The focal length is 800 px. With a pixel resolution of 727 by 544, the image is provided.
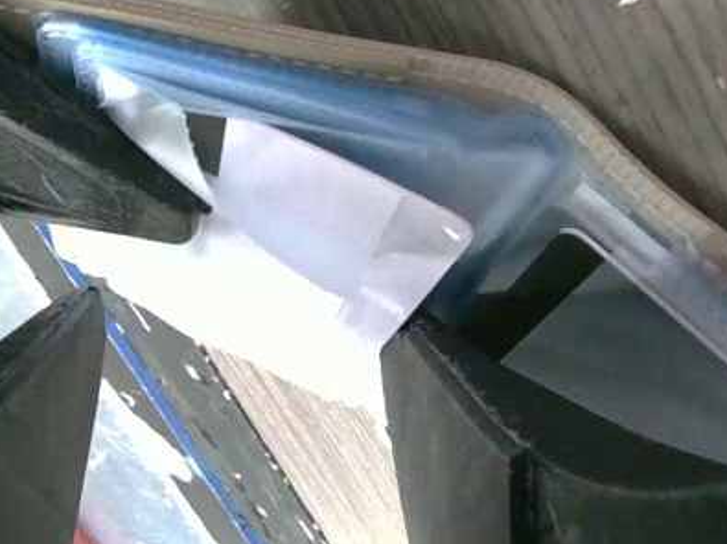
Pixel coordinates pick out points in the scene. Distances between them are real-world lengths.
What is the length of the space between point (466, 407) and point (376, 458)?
116 millimetres

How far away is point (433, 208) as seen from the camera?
0.358 ft

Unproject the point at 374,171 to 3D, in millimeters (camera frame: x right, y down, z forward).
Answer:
(1, -13, 107)

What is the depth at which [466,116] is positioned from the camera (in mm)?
101

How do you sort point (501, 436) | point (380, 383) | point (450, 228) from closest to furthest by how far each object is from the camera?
point (501, 436) < point (450, 228) < point (380, 383)

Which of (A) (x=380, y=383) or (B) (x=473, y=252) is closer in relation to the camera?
(B) (x=473, y=252)

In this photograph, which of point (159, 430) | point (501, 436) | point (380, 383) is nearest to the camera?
point (501, 436)

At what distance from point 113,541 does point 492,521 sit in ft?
1.81

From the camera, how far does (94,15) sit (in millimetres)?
94

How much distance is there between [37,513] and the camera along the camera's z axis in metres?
0.10

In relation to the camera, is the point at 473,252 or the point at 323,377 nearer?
the point at 473,252

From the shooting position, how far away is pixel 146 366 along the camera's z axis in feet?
0.95

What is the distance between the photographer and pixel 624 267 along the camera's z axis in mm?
106

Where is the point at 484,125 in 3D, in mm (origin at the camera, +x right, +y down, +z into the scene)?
(15, -18, 101)

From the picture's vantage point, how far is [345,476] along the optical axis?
228 millimetres

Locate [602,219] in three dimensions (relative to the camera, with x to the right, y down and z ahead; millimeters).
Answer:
(29, -7, 104)

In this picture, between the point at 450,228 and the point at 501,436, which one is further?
the point at 450,228

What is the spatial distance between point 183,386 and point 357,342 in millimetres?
159

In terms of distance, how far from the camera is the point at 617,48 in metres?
0.10

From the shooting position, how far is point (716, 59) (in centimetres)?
9.0

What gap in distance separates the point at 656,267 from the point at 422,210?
0.03 metres

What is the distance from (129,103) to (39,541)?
0.198 feet
